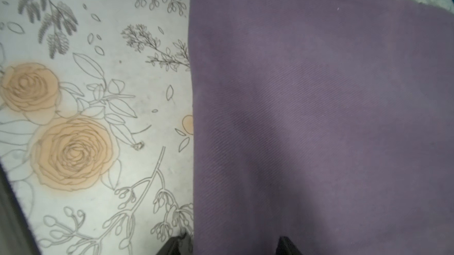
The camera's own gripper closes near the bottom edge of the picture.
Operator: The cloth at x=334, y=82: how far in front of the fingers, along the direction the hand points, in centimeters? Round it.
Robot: Around 7 centimeters forward.
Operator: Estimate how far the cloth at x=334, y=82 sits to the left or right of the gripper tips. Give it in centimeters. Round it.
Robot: That's 7 centimeters to the right.
